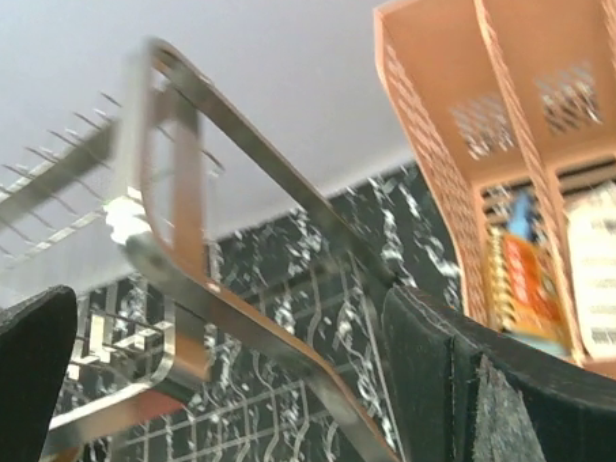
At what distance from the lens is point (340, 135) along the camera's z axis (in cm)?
71.7

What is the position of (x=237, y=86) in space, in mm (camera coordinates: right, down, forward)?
(-87, -177, 651)

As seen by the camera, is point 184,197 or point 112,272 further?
point 112,272

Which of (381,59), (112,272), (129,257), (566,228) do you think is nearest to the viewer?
(129,257)

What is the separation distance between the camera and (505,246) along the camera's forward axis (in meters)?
0.52

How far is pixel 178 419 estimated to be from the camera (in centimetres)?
70.3

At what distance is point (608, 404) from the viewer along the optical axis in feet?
0.21

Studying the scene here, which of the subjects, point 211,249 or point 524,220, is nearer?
point 524,220

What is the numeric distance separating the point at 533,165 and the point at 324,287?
298 mm

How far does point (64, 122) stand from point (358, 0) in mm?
406

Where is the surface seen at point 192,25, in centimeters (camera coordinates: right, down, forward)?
(-12.8, -22.9, 58.4)

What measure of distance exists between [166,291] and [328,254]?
47.3cm

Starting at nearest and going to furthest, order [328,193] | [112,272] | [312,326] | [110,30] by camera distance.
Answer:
1. [110,30]
2. [312,326]
3. [328,193]
4. [112,272]

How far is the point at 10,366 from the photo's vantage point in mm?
100

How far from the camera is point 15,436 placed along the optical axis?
0.337ft

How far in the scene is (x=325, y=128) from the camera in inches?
27.88

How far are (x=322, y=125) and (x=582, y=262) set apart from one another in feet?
1.13

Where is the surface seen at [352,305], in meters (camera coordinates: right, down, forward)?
(0.054, 0.090, 0.660)

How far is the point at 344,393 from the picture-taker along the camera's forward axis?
35.4cm

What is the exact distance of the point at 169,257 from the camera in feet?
0.82

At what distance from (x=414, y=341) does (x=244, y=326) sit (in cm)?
17.8

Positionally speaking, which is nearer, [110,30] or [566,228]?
[566,228]

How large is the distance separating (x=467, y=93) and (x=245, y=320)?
1.172ft
